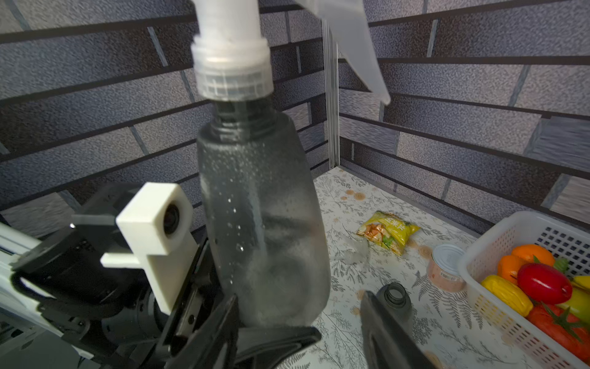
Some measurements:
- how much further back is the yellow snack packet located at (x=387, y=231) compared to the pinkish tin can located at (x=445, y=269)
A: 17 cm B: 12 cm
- B
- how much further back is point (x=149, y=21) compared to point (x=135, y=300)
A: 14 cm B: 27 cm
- B
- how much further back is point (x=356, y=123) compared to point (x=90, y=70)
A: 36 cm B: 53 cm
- A
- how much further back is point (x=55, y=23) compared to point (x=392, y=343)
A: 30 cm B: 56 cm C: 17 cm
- A
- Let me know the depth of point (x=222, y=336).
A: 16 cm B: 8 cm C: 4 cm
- B
